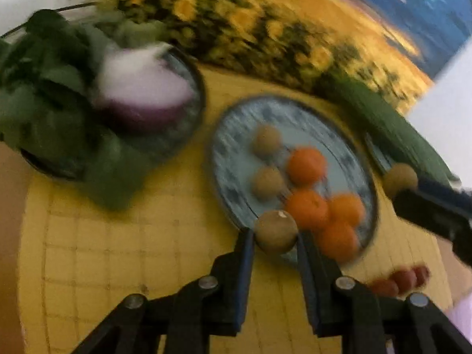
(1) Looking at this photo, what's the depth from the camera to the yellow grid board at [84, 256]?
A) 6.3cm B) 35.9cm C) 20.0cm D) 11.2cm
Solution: D) 11.2cm
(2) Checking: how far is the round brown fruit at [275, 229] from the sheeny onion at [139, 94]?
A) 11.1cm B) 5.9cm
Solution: A) 11.1cm
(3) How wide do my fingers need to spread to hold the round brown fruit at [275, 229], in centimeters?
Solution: 2.2cm
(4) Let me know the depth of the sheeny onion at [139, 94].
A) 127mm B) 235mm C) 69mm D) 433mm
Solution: A) 127mm
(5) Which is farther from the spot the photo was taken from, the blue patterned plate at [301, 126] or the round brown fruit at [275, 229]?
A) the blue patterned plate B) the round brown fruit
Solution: A) the blue patterned plate
